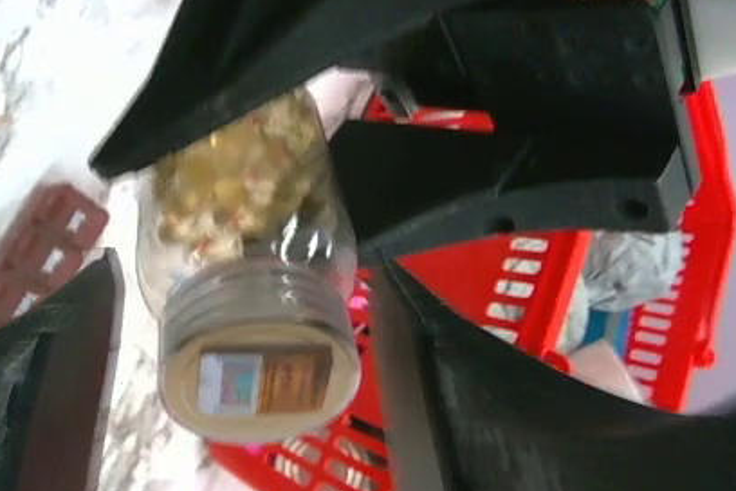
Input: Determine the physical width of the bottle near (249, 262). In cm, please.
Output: 4.8 cm
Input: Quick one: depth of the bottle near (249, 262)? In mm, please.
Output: 138 mm
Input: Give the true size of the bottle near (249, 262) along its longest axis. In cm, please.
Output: 6.9 cm
